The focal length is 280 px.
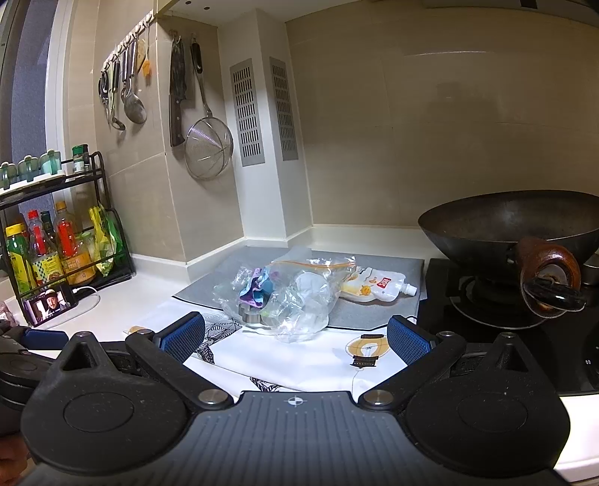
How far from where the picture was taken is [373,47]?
605 mm

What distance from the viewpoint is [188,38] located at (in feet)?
1.844

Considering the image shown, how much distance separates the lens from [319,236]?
87.3cm

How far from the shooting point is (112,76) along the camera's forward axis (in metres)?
0.599

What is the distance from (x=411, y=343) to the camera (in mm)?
104

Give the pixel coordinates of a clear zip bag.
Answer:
[299, 295]

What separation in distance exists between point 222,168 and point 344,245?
41.6 cm

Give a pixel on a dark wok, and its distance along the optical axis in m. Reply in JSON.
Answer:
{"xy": [513, 227], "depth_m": 0.451}

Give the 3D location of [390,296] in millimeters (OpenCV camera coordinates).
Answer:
(153, 78, 454)

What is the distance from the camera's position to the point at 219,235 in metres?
0.763

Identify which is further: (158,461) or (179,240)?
(179,240)

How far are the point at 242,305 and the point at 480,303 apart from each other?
409 mm

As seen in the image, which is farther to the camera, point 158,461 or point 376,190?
point 376,190

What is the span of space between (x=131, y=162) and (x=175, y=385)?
0.811 meters

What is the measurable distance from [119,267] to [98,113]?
0.565m

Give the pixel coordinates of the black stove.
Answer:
(498, 328)

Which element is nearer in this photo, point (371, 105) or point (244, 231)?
point (371, 105)

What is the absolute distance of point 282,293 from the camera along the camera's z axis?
0.465m

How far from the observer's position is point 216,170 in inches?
27.88

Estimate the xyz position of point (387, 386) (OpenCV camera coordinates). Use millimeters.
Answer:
(22, 34, 62)

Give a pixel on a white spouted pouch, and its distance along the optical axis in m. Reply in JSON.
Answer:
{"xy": [373, 287], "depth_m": 0.475}
